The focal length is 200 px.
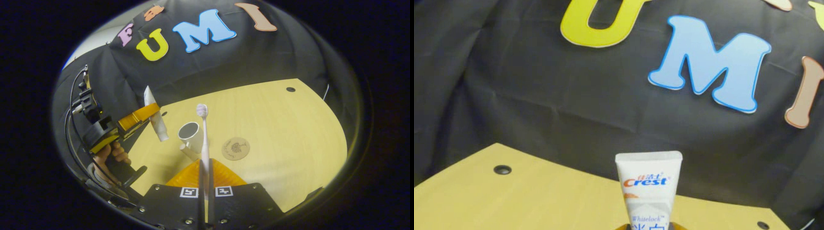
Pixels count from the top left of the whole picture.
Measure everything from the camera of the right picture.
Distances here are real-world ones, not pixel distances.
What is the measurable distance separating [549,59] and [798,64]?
94.1cm

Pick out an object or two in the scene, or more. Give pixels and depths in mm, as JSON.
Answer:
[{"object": "white plastic toothpaste tube", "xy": [647, 206], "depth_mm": 99}, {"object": "light yellow wooden table", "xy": [503, 225], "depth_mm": 302}]

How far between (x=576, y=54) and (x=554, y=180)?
1.683 feet

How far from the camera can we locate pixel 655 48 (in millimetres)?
677

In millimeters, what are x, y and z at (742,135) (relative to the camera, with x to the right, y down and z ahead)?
(431, 71, 588)

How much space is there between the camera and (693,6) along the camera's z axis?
606 millimetres

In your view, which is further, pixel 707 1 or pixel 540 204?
pixel 707 1

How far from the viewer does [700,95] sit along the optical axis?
0.66 m

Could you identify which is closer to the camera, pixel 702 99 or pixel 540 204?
pixel 540 204

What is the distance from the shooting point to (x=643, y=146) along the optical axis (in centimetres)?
71.7

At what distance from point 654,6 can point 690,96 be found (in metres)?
0.43

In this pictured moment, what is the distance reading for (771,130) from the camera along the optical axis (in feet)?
1.75

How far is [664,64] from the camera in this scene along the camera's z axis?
66.8 cm

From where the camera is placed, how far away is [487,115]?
0.79 m

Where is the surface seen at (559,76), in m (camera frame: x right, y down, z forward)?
(-0.234, -0.177, 0.729)

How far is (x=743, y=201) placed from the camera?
595 mm

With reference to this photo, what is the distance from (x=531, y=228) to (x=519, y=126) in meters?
0.55
